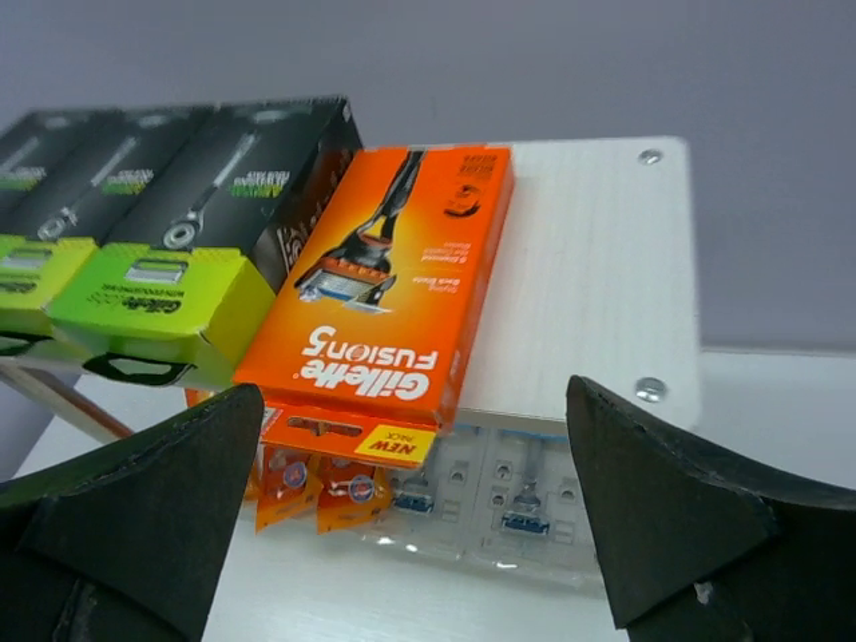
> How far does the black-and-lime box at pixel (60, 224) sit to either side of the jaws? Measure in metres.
0.199 metres to the left
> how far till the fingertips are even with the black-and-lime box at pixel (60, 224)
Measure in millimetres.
Approx. 148 millimetres
